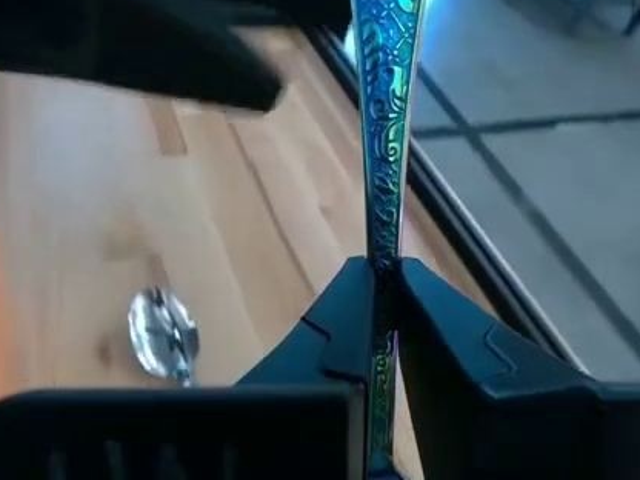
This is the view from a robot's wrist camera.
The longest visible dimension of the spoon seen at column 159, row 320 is 6.1 centimetres.
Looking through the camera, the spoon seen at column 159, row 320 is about 31.5 centimetres away.
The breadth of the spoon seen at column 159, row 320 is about 3.8 centimetres.
